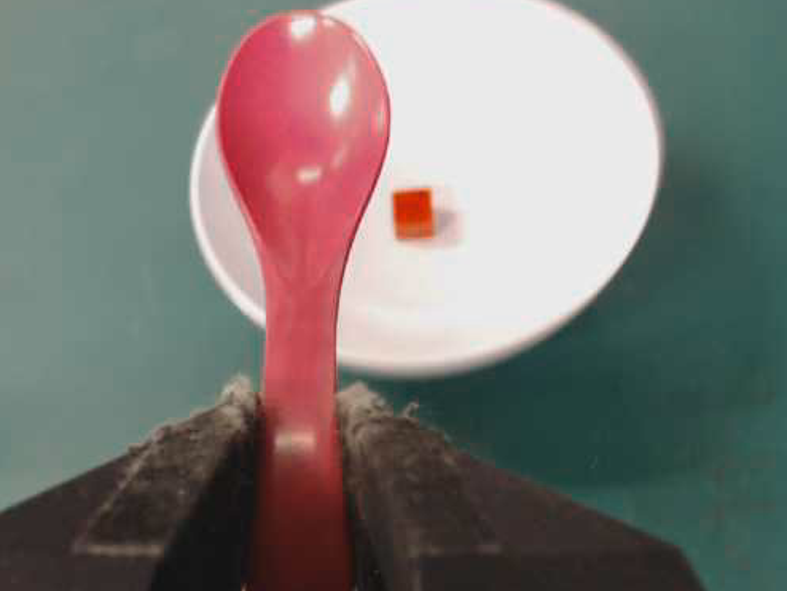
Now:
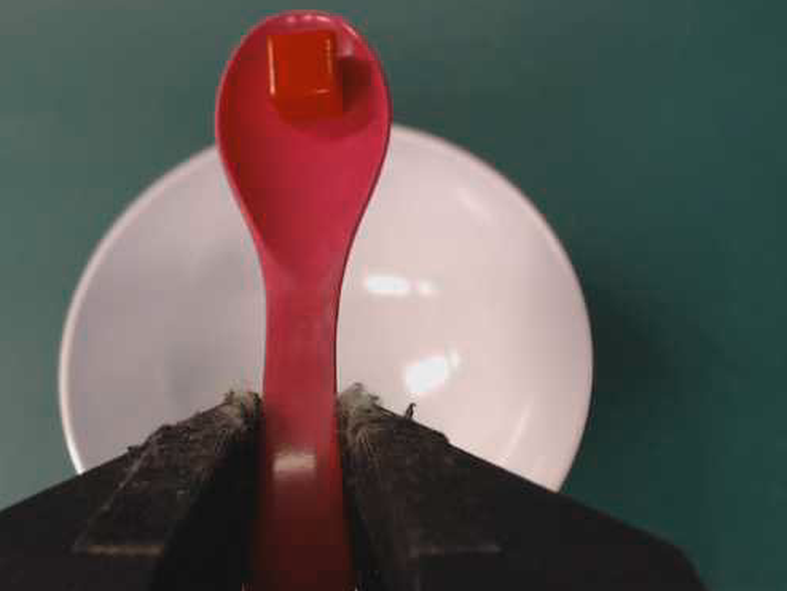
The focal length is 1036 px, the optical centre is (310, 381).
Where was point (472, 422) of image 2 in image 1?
[544, 248]
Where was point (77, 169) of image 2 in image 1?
[194, 72]
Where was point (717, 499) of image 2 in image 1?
[771, 321]
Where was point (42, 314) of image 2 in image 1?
[161, 185]
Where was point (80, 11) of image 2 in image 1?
out of view
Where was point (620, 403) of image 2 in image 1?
[680, 245]
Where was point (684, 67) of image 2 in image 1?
out of view
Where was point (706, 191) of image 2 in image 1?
[758, 73]
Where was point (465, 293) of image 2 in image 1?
[538, 139]
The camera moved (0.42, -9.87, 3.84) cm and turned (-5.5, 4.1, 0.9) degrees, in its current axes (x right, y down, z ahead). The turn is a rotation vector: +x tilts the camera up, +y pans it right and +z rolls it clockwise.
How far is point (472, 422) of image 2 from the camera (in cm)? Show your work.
In image 1: (544, 248)
Lens distortion: small
Without the rotation = (544, 248) rotated by (5.5, -4.1, -0.9) degrees = (468, 145)
Disparity in y = 145 - 422 = -277 px
Pixels from centre = 145 - 381 = -236 px
Depth = (focal length * move down - pixels from centre * move ahead) / disparity = (1036 * (-9.87) - (-236) * 3.84) / (-277) = (-10225.32 - (-906.24)) / (-277) = -9319.08 / (-277) = 33.6 cm
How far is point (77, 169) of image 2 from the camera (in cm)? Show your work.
In image 1: (194, 72)
Lens distortion: small
Without the rotation = (194, 72) rotated by (5.5, -4.1, -0.9) degrees = (107, -41)
Disparity in y = -41 - 169 = -210 px
Pixels from centre = -41 - 381 = -422 px
Depth = (focal length * move down - pixels from centre * move ahead) / disparity = (1036 * (-9.87) - (-422) * 3.84) / (-210) = (-10225.32 - (-1620.48)) / (-210) = -8604.84 / (-210) = 41.0 cm
